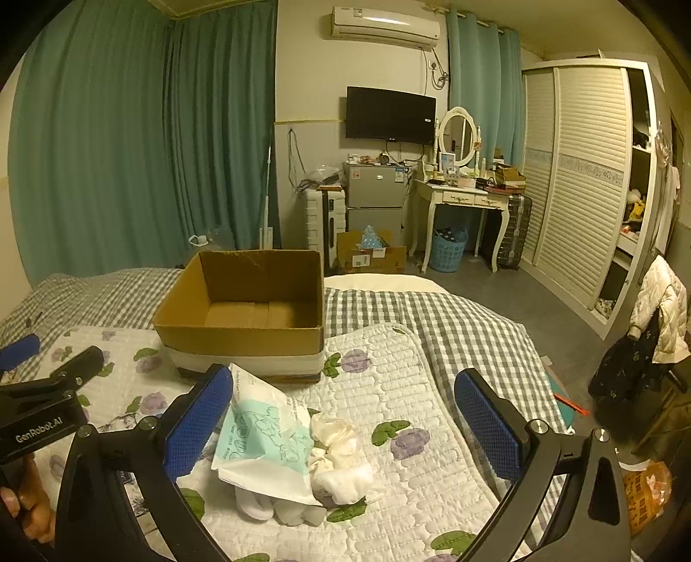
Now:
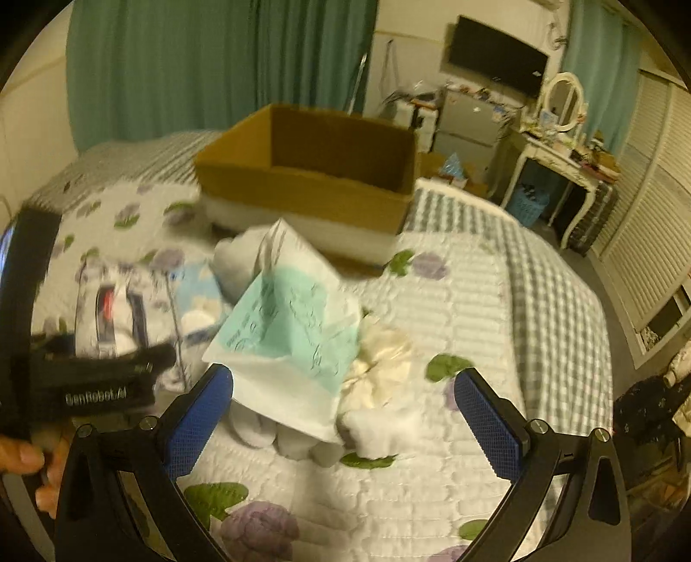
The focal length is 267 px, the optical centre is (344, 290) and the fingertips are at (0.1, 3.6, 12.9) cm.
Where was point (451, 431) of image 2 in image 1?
[405, 473]
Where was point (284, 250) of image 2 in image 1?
[241, 388]
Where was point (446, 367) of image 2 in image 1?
[386, 432]
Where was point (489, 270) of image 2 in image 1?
[405, 347]
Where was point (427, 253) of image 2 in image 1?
[351, 352]
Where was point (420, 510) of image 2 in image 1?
[395, 538]
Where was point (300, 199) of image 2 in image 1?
[242, 344]
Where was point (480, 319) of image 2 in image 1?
[407, 388]
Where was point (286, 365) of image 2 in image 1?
[264, 460]
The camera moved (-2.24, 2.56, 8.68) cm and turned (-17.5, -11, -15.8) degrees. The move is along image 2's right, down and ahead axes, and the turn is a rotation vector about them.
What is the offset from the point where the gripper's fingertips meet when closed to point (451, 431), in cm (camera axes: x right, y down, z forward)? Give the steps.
Match in image 1: (405, 473)
Lens distortion: too large to triangulate
Depth by eye ~ 18.8 cm
Right of the camera ~ 9.1 cm
Down from the camera ~ 11.8 cm
Offset = (right, down, depth) - fingertips = (9.1, 11.8, 18.8) - (0.1, 3.6, 12.9) = (9.0, 8.2, 5.9) cm
Between the fingers? no
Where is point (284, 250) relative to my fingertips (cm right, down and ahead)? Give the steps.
Match in image 1: (241, 388)
Lens distortion: too large to triangulate
Depth by eye ~ 19.6 cm
Right of the camera = (x - centre x) * depth / focal length = (284 - 344) * 19.6 / 267 = -4.4 cm
Down from the camera = (y - centre y) * depth / focal length = (250 - 290) * 19.6 / 267 = -2.9 cm
Offset = (right, down, depth) - fingertips = (-4.4, -2.9, 19.6) - (0.1, 3.6, 12.9) = (-4.5, -6.5, 6.7) cm
Between the fingers? no
